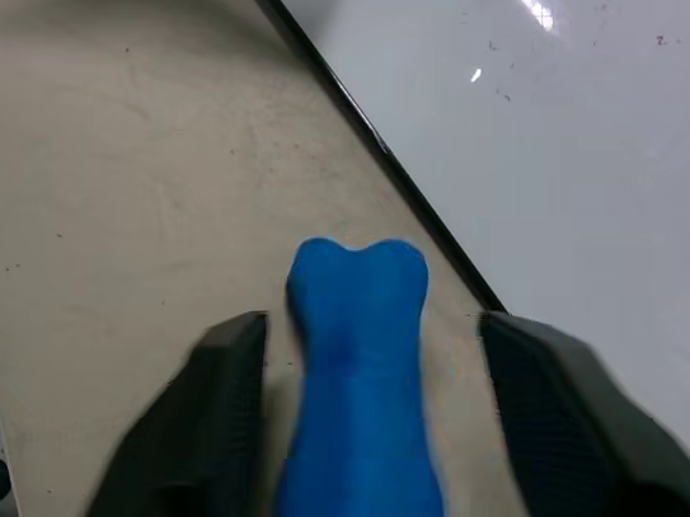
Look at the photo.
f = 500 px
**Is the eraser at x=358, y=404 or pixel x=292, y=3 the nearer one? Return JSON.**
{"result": "eraser at x=358, y=404"}

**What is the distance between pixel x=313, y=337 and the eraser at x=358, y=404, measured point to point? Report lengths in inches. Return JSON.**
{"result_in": 0.9}

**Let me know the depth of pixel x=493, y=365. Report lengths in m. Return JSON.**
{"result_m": 0.104}

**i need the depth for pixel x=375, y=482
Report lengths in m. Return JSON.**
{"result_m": 0.094}

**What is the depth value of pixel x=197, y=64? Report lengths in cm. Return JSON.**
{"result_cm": 18.1}

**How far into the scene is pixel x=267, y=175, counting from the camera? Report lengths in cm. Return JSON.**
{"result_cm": 16.5}

